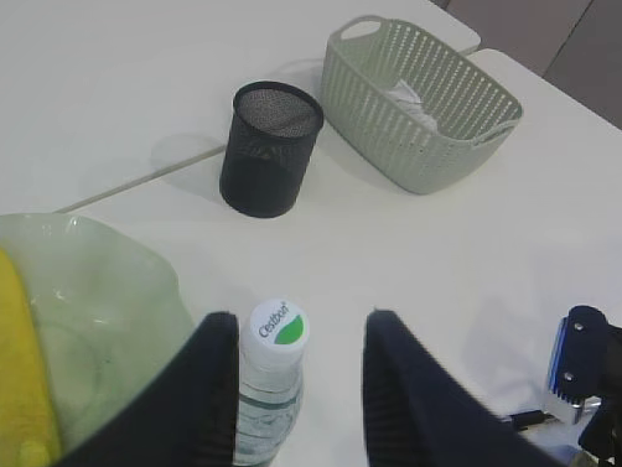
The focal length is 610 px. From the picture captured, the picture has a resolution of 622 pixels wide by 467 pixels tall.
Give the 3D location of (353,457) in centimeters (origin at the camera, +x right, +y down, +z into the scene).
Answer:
(3.1, 16.2, 45.6)

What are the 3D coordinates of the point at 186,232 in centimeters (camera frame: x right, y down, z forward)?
(-11.4, -0.1, 55.3)

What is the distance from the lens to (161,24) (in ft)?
2.516

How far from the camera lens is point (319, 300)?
1.774 feet

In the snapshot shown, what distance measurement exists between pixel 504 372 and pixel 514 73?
53.4 cm

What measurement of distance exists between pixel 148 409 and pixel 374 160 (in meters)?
0.610

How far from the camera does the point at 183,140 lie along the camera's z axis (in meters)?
0.634

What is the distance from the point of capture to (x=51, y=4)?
735 millimetres

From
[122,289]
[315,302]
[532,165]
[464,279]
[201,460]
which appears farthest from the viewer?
[532,165]

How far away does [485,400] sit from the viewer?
0.519m

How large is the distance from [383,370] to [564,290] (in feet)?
1.920

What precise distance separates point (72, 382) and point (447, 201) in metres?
0.426

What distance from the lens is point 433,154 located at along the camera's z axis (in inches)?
24.22

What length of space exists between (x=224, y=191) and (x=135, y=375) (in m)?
0.210

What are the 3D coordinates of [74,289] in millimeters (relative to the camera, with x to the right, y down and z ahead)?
(-177, 42, 457)

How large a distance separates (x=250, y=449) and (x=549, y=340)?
0.354 m

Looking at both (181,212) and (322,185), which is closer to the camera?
(181,212)

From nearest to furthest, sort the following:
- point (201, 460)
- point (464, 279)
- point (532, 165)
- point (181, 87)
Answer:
point (201, 460) → point (464, 279) → point (181, 87) → point (532, 165)

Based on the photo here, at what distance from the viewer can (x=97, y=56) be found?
0.690 metres

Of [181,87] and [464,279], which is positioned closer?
[464,279]

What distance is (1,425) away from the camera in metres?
0.368

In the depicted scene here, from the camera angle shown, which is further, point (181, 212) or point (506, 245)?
point (506, 245)

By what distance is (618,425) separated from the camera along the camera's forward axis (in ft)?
1.281
